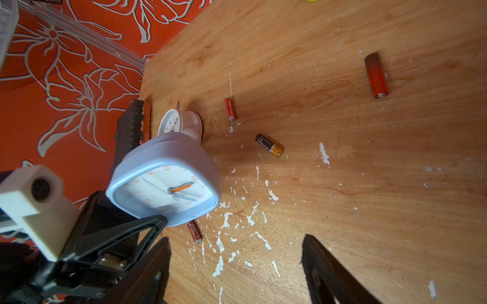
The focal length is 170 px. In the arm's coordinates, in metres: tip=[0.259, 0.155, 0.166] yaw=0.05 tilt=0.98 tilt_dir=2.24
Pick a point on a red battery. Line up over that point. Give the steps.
Red battery: pixel (376, 76)
Where the gripper would land: (320, 222)
Gap right in the picture ≈ 0.078 m
Gap up in the picture ≈ 0.147 m
Picture right, in the arm's axes = (cos(yaw), sin(yaw)) = (cos(0.05), sin(0.05)) = (0.999, 0.050)
Picture up, in the arm's axes = (-sin(yaw), cos(yaw)) = (-0.050, 0.999)
Move = gap right × picture right + gap up × picture up = 0.078 × (0.999, 0.050) + 0.147 × (-0.050, 0.999) = (0.071, 0.151) m
New position = tip + move = (0.259, 0.155) + (0.071, 0.151) = (0.330, 0.306) m
Length of the move = √(0.071² + 0.151²) = 0.167 m
Already lined up (within 0.02 m)? 0.167 ≥ 0.02, so no
